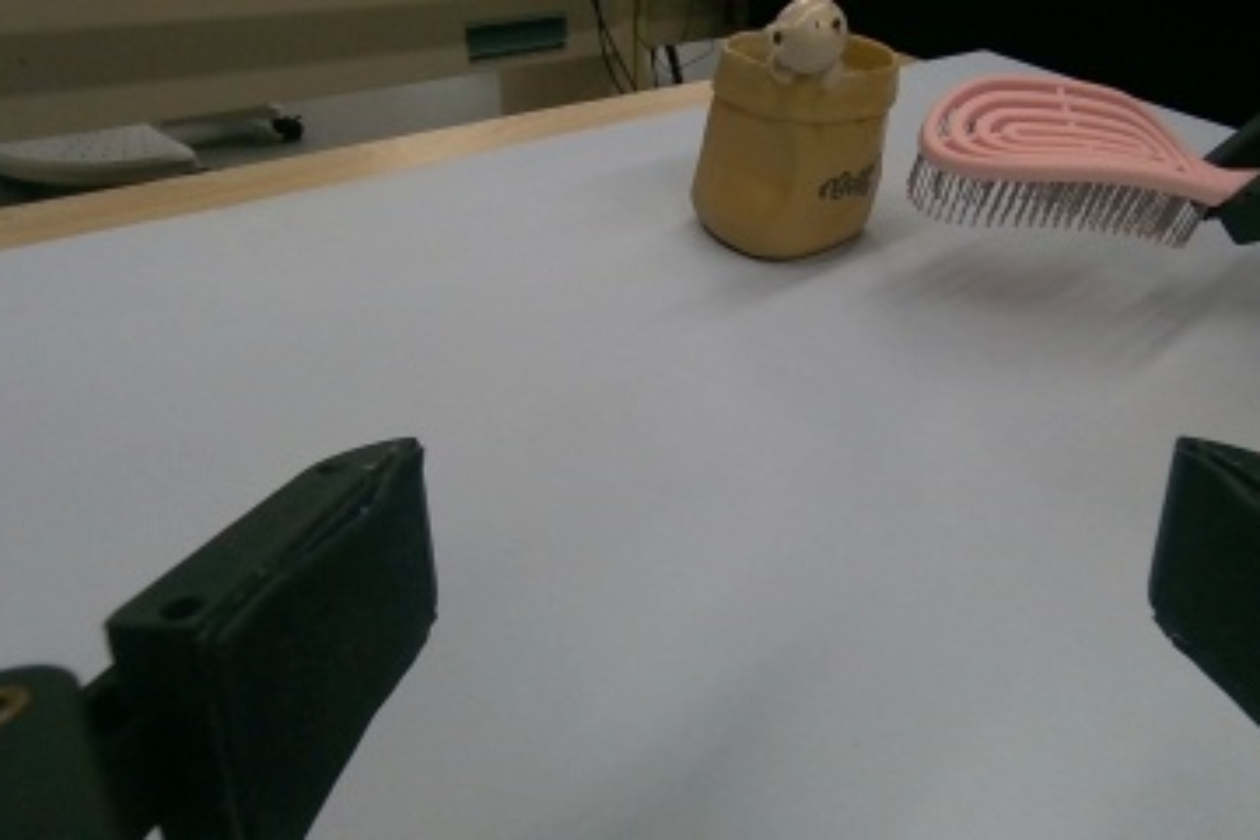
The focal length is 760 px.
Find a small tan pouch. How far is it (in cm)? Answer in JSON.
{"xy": [785, 180], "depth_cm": 30.6}
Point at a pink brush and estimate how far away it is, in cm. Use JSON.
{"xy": [1048, 152], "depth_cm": 28.1}
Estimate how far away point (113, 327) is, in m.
0.26
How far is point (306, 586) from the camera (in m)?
0.07
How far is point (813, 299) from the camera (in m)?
0.31
